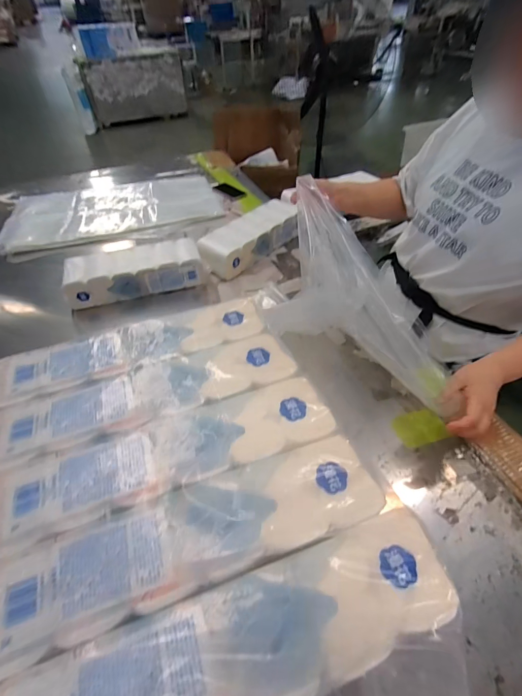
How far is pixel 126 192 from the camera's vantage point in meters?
1.471

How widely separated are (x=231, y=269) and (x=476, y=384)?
70.8cm

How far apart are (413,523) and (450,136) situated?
0.769 meters

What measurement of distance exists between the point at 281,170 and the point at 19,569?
1.878 meters

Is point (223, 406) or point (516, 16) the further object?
point (516, 16)

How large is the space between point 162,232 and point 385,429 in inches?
37.91

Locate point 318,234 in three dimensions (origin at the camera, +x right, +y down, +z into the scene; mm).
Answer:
(125, -247, 735)

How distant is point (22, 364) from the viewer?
47.9cm

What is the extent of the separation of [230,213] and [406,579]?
49.54 inches

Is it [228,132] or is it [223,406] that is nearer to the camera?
[223,406]

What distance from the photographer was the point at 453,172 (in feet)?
2.210

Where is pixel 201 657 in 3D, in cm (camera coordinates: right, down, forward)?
(-4.7, 24.1, 26.4)

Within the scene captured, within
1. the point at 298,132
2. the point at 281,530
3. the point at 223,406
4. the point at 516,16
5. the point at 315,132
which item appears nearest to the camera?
the point at 281,530

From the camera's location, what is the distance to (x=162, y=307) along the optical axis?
1.027 m

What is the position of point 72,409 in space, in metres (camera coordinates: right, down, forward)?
(-0.236, 0.077, 0.425)

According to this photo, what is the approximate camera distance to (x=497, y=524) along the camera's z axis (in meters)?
0.560

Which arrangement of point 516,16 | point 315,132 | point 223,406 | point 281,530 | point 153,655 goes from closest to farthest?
1. point 153,655
2. point 281,530
3. point 223,406
4. point 516,16
5. point 315,132

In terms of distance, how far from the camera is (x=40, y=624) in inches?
11.04

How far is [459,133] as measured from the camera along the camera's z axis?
0.693m

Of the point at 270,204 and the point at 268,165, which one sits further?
the point at 268,165

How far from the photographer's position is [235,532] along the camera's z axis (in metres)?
0.325

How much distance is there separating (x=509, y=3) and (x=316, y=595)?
78.4cm

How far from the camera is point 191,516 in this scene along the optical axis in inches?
13.07
